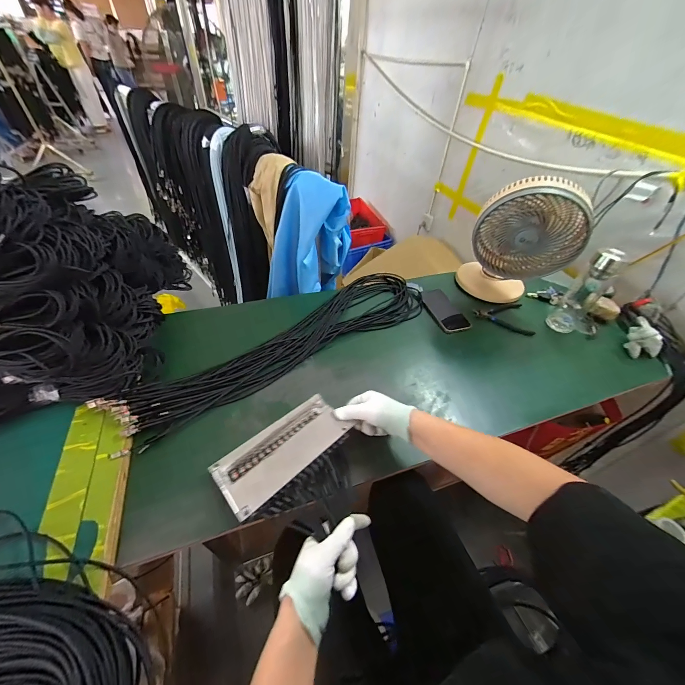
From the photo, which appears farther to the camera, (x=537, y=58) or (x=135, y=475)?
(x=537, y=58)

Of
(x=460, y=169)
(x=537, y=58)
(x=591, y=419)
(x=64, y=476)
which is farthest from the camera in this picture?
(x=460, y=169)

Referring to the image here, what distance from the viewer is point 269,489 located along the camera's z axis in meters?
0.438

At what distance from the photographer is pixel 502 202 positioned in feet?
2.132

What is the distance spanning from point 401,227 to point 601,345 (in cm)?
170.1

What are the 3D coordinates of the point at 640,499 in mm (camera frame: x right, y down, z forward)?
(905, 477, 902)

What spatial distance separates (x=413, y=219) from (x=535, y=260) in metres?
1.453

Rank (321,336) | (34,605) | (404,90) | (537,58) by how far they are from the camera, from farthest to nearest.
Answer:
1. (404,90)
2. (537,58)
3. (321,336)
4. (34,605)

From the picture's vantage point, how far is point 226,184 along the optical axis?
88.6cm

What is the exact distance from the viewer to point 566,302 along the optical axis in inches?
32.12

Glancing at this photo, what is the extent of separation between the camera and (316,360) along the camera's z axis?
0.640 m

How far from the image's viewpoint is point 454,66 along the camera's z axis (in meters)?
1.481

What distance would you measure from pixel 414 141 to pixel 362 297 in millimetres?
1620

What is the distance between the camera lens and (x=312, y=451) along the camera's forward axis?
1.579 feet

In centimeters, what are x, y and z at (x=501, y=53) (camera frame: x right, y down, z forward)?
(65.8, -119.4, 122.8)

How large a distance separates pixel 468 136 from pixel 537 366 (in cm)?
129.1

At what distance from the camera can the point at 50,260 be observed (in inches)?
16.48

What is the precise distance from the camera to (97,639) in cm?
29.6

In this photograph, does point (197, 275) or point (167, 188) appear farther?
point (197, 275)

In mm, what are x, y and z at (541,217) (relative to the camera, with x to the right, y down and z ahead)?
(419, -262, 624)

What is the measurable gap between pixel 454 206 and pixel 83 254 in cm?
165.3

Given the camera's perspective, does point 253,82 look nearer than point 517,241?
No

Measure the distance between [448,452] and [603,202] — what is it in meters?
1.109
